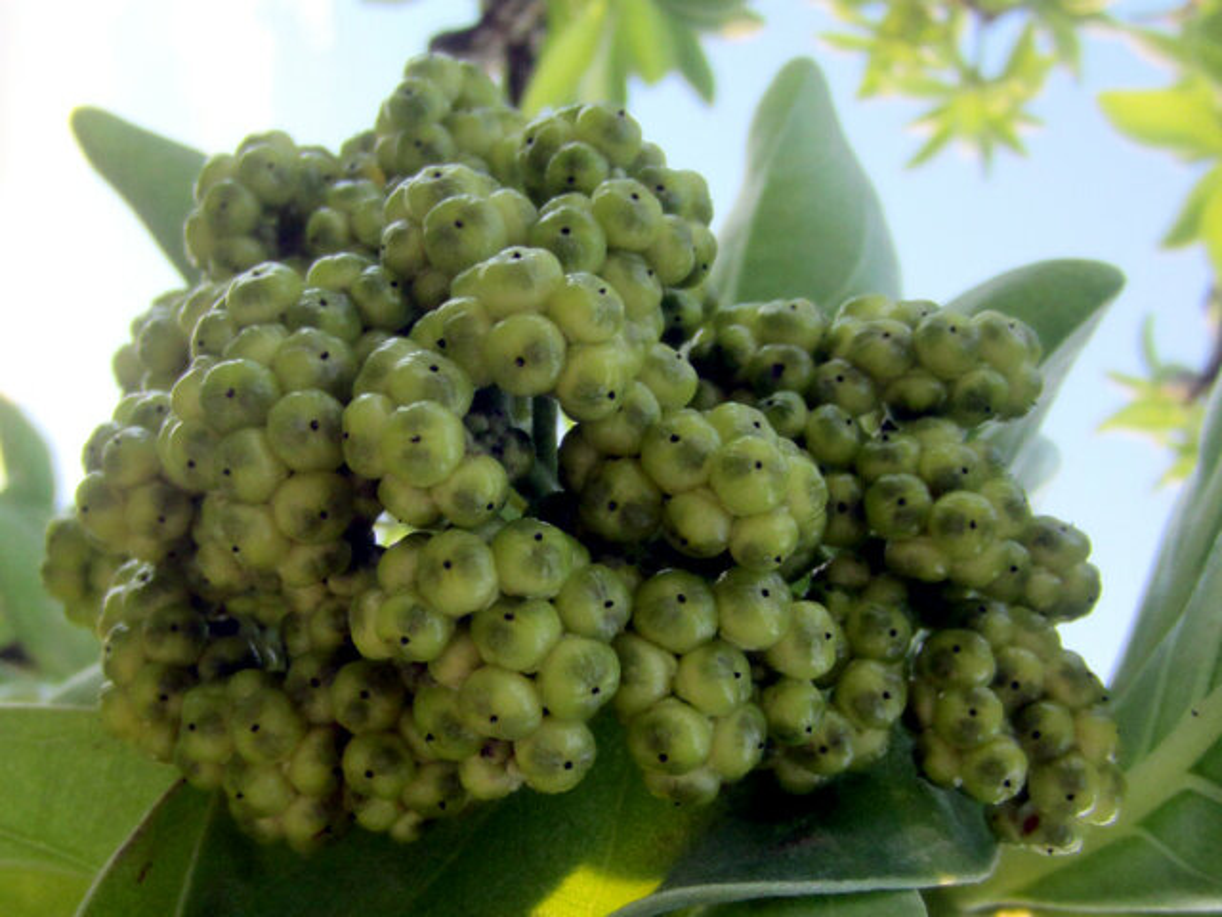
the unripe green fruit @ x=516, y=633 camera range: 11 centimeters
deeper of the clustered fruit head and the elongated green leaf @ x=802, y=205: the elongated green leaf
